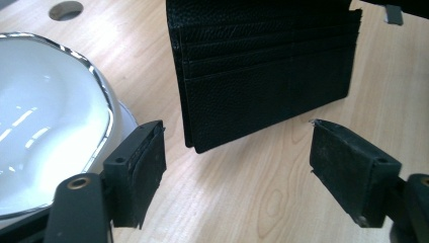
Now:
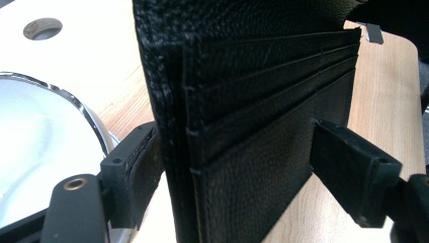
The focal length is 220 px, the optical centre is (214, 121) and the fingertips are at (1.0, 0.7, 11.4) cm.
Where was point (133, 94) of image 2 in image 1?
[144, 69]
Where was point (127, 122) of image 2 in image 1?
[138, 94]
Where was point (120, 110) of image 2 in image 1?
[132, 84]
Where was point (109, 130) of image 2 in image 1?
[120, 100]
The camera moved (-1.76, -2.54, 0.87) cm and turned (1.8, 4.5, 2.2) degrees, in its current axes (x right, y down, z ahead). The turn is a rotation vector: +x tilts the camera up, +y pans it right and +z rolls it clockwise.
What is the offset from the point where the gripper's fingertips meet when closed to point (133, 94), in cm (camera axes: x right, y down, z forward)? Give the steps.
Same point in image 1: (144, 69)
Lens distortion: small
With the camera's turn undone = (144, 69) rotated by (-1.8, -4.5, -2.2) degrees = (123, 78)
Disparity in y = 78 - 94 = -16 px
Pixels from centre = 78 - 121 = -43 px
Depth = (focal length · move down - pixels from centre · move ahead) / disparity = (220 · (-2.54) - (-43) · 0.87) / (-16) = (-558.8 - (-37.41)) / (-16) = -521.39 / (-16) = 32.6 cm
Right of the camera = (x - centre x) · depth / focal length = (133 - 214) · 32.6 / 220 = -12.0 cm
Down from the camera = (y - centre y) · depth / focal length = (94 - 121) · 32.6 / 220 = -4.0 cm
Offset = (right, down, depth) - fingertips = (-12.0, -4.0, 32.6) - (1.0, 0.7, 11.4) = (-13.0, -4.7, 21.2) cm
Between the fingers? no
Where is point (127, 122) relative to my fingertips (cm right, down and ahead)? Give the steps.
Same point in image 1: (138, 94)
Lens distortion: small
With the camera's turn undone = (138, 94) rotated by (-1.8, -4.5, -2.2) degrees = (117, 104)
Disparity in y = 104 - 122 = -18 px
Pixels from centre = 104 - 121 = -17 px
Depth = (focal length · move down - pixels from centre · move ahead) / disparity = (220 · (-2.54) - (-17) · 0.87) / (-18) = (-558.8 - (-14.79)) / (-18) = -544.01 / (-18) = 30.2 cm
Right of the camera = (x - centre x) · depth / focal length = (127 - 214) · 30.2 / 220 = -11.9 cm
Down from the camera = (y - centre y) · depth / focal length = (122 - 121) · 30.2 / 220 = 0.1 cm
Offset = (right, down, depth) - fingertips = (-11.9, 0.1, 30.2) - (1.0, 0.7, 11.4) = (-12.9, -0.6, 18.8) cm
Between the fingers? no
